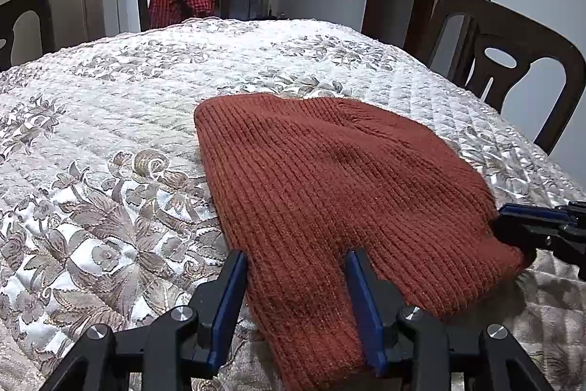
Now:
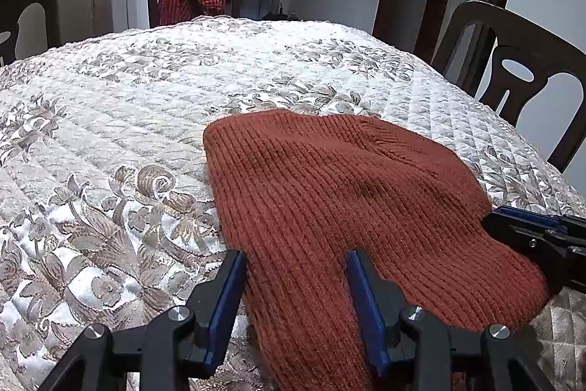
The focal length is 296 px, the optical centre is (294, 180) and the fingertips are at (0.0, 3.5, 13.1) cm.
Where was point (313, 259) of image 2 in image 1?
[293, 209]
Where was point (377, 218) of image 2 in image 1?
[351, 179]
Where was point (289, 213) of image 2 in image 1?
[271, 173]
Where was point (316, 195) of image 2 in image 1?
[296, 158]
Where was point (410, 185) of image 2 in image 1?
[382, 153]
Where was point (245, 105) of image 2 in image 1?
[232, 94]
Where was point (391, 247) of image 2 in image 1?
[367, 203]
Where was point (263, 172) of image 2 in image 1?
[248, 141]
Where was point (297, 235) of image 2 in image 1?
[279, 191]
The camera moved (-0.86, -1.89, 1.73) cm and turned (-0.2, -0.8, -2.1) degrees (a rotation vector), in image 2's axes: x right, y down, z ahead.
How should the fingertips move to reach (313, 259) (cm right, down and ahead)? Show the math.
Match in image 1: (293, 209)
Lens distortion: small
Without the rotation = (293, 209) rotated by (0.2, 0.8, 2.1) degrees = (296, 208)
Shift in y = 208 − 259 = -51 px
Pixels from centre = 208 − 180 = 28 px
Depth = (focal length × move down − pixels from centre × move ahead) / shift = (296 × (-1.89) − 28 × 1.73) / (-51) = (-559.44 − 48.44) / (-51) = -607.88 / (-51) = 11.9 cm
Right of the camera = (x − centre x) × depth / focal length = (313 − 294) × 11.9 / 296 = 0.8 cm
Down from the camera = (y − centre y) × depth / focal length = (259 − 180) × 11.9 / 296 = 3.2 cm
From the fingertips = (right, down, depth) − fingertips = (0.8, 3.2, 11.9) − (0.0, 3.5, 13.1) = (0.8, -0.3, -1.2) cm
Would closing now pinch that exact spot? yes
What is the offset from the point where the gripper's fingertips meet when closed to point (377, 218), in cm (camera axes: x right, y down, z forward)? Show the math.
Match in image 1: (351, 179)
Lens distortion: small
Without the rotation = (351, 179) rotated by (0.2, 0.8, 2.1) degrees = (355, 180)
Shift in y = 180 − 218 = -38 px
Pixels from centre = 180 − 180 = 0 px
Depth = (focal length × move down − pixels from centre × move ahead) / shift = (296 × (-1.89) − 0 × 1.73) / (-38) = (-559.44 − 0) / (-38) = -559.44 / (-38) = 14.7 cm
Right of the camera ≈ 4.3 cm
Down from the camera ≈ 2.0 cm
From the fingertips = (right, down, depth) − fingertips = (4.3, 2.0, 14.7) − (0.0, 3.5, 13.1) = (4.3, -1.5, 1.6) cm
Would closing now pinch that exact spot? no
